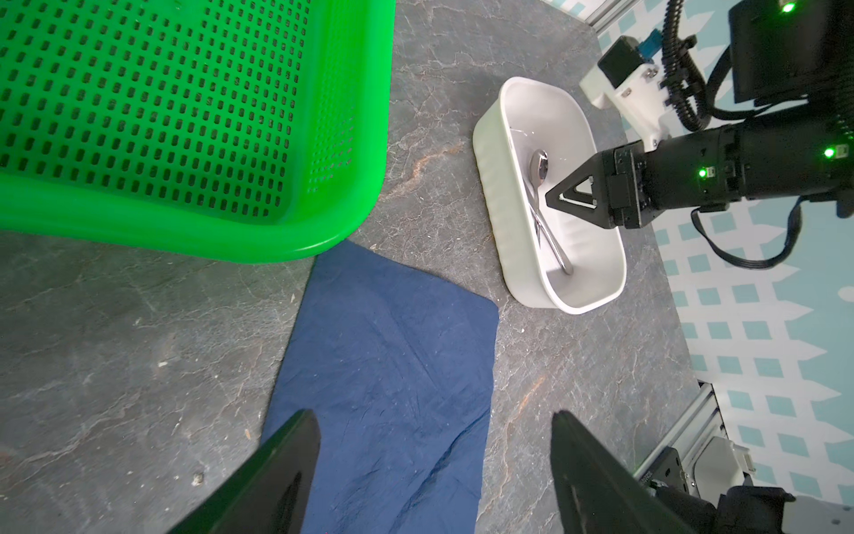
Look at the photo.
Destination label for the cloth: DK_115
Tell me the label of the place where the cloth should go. The cloth should go to the place labelled DK_115.
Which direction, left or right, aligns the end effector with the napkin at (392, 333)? Left, as far as I can tell.
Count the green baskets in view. There is one green basket in view.
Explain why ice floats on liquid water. Ice floats because water expands as it freezes, making ice less dense than liquid water.
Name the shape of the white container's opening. A rectangle with rounded corners
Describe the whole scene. A dark grey, stone-patterned surface holds a green perforated basket, a dark blue cloth and a white container with metal cutlery in it. A black robot arm with green lights reaches over the container from the right, and two dark gripper fingers show at the bottom edge. A pale wall covering with a white fence pattern is visible on the right.
